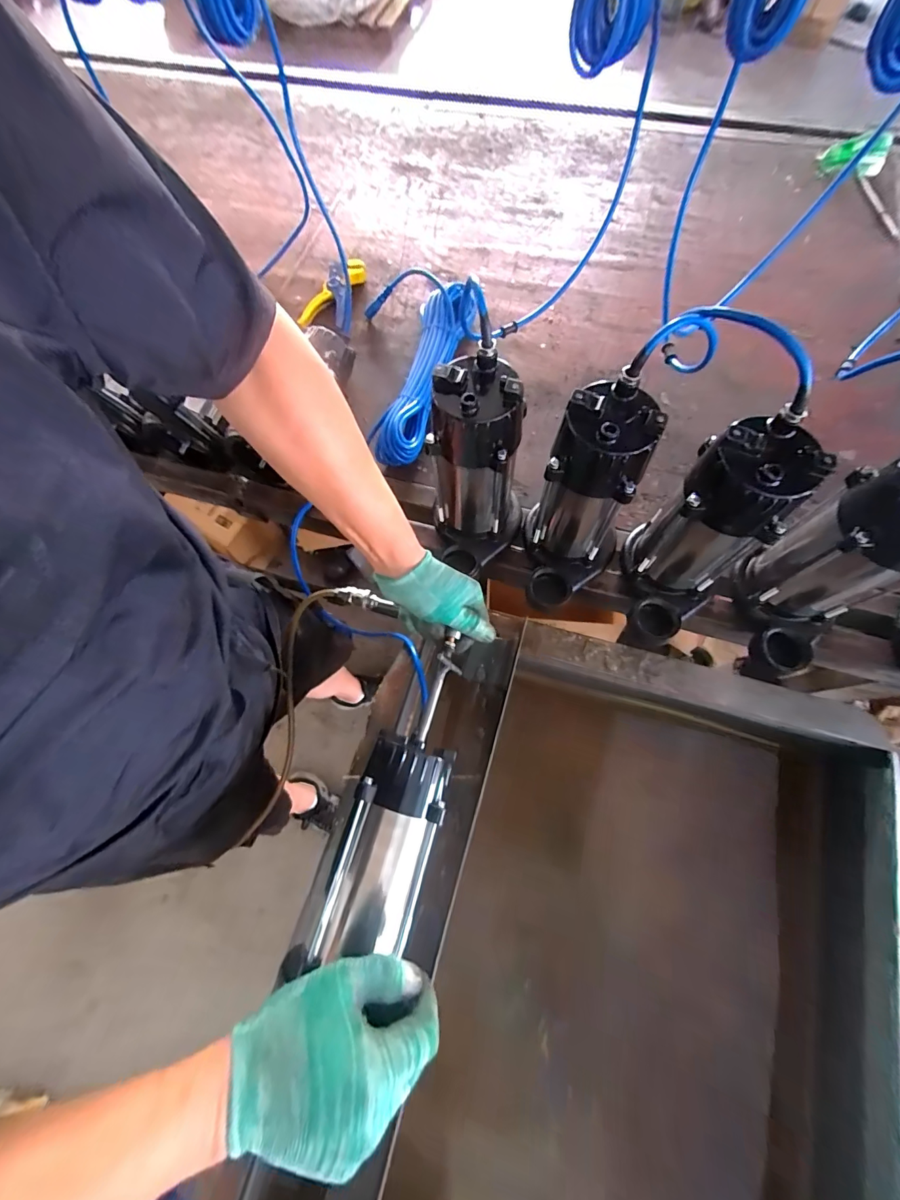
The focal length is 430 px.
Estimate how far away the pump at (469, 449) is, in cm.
51.0
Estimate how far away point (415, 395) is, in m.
0.670
